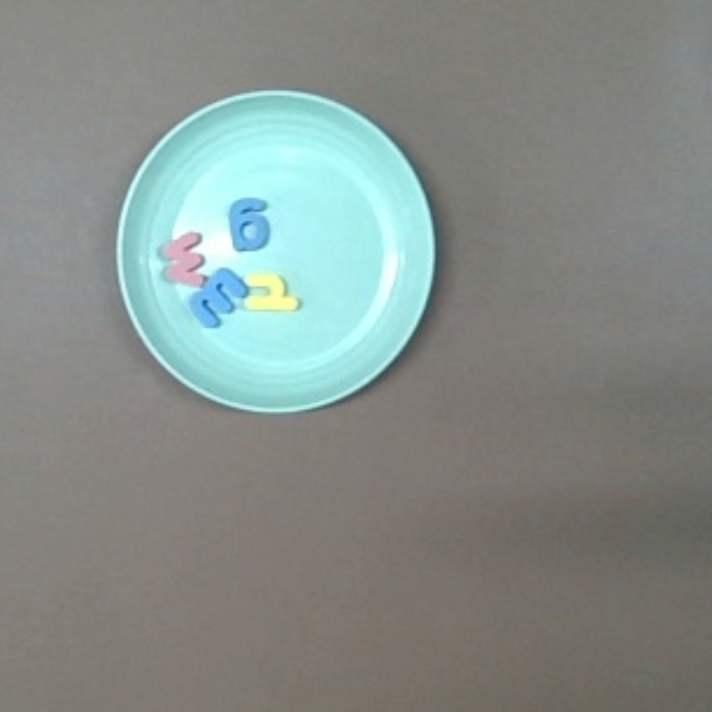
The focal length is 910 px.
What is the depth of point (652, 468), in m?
0.594
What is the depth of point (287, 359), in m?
0.593
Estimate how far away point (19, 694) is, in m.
0.646
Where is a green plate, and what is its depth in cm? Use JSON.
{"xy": [273, 238], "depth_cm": 58.4}
